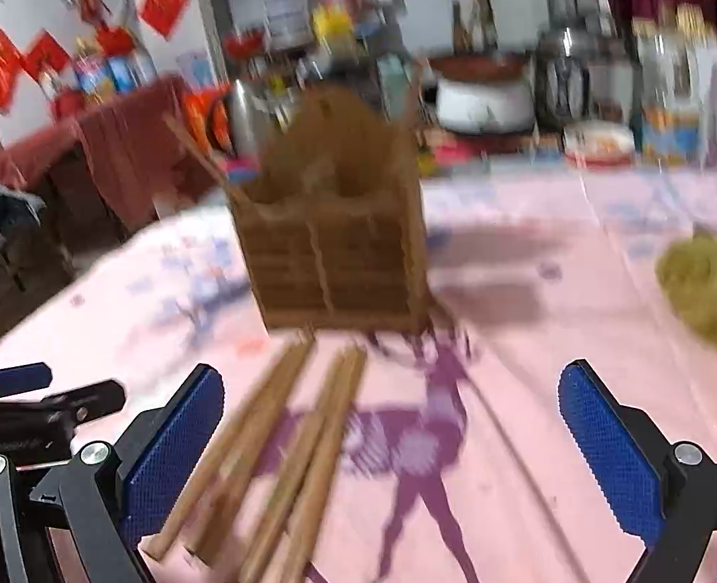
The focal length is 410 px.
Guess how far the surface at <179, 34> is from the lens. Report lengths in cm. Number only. 197.3
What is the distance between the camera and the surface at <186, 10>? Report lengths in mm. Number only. 1867
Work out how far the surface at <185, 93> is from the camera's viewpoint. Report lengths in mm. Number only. 1941
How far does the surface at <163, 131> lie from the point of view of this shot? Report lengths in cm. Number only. 182.4
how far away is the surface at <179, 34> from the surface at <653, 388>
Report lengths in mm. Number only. 2703
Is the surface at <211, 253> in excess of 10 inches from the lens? Yes.
